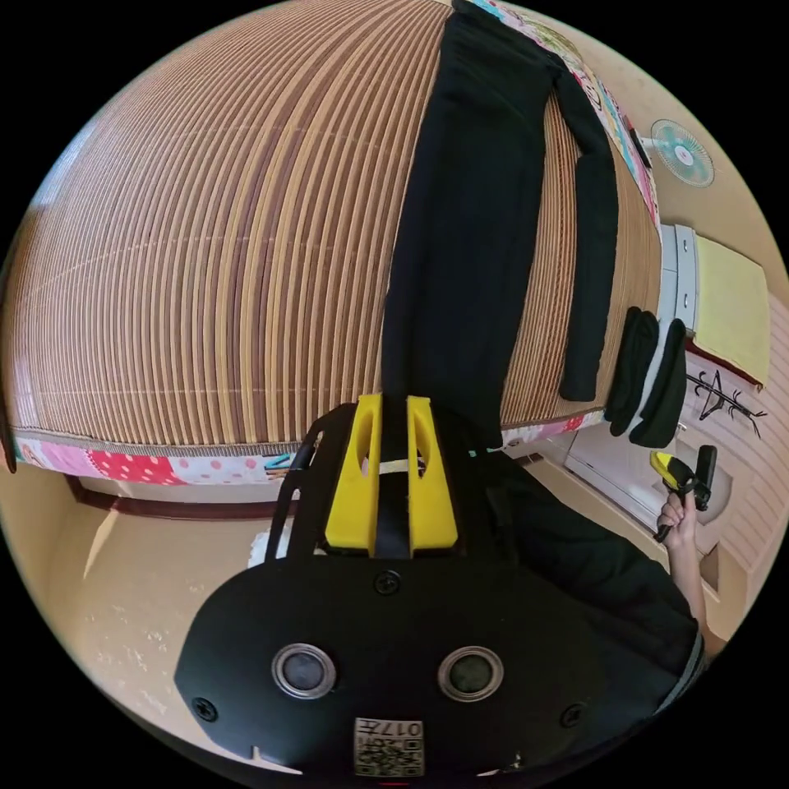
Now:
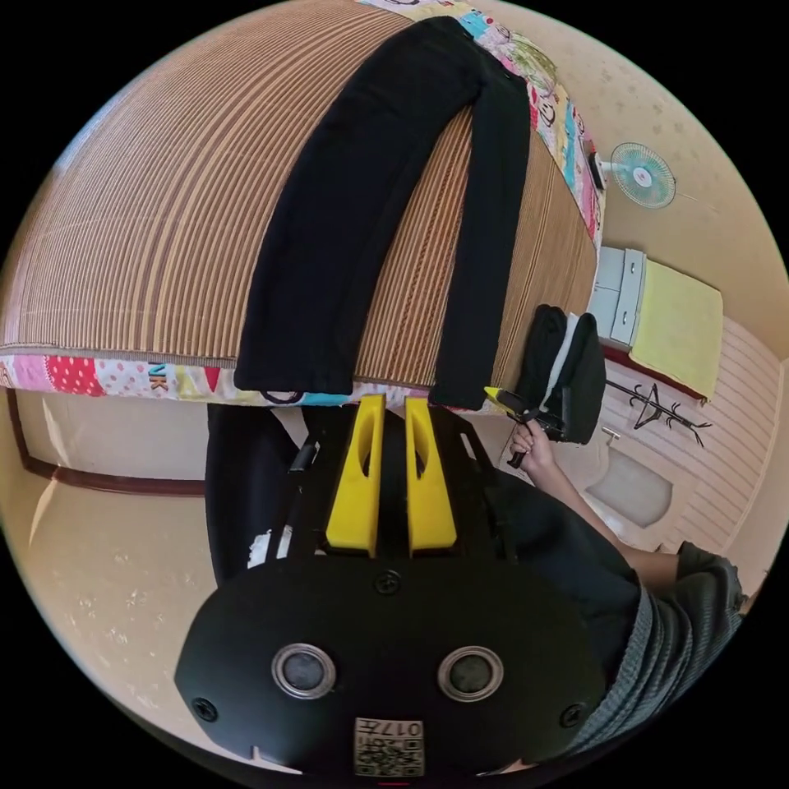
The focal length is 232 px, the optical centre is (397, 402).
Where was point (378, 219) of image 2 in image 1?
[524, 252]
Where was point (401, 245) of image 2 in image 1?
[536, 275]
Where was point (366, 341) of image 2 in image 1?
[509, 389]
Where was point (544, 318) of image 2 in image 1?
[638, 322]
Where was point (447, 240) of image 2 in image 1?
[568, 261]
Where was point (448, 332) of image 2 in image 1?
[574, 363]
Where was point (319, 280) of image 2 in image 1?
[478, 336]
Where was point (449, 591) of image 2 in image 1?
on the gripper
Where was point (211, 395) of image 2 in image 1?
hidden
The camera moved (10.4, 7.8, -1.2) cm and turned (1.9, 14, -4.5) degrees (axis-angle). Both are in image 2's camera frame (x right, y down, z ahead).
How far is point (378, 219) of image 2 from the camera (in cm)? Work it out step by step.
Same point in image 1: (524, 252)
Lens distortion: too large to triangulate
Depth by eye ≈ 20.9 cm
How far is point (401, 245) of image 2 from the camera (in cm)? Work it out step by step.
Same point in image 1: (536, 275)
Lens distortion: too large to triangulate
Depth by eye ≈ 25.5 cm
